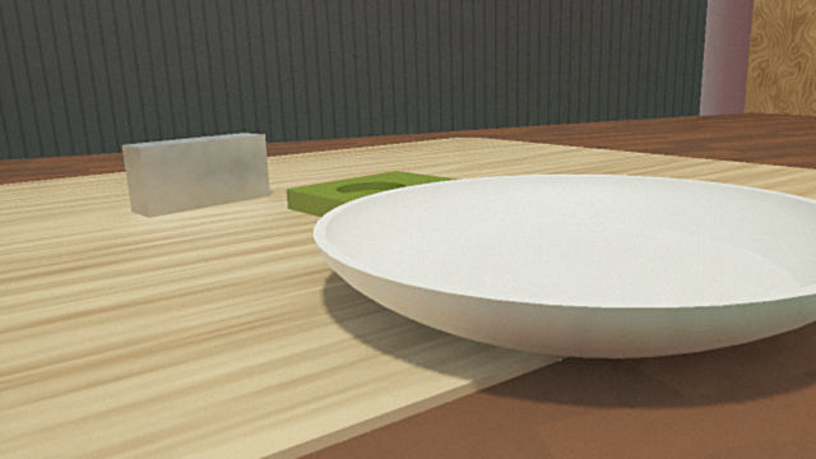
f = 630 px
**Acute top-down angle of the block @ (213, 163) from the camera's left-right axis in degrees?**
44°

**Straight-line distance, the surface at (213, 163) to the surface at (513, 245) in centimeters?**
17.6 cm

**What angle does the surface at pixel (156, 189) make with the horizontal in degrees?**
90°

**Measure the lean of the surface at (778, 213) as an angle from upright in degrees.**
35°

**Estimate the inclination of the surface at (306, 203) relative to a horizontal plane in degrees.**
90°

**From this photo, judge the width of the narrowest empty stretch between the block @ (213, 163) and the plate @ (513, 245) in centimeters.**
12.8 cm

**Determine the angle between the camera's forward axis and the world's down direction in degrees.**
76°

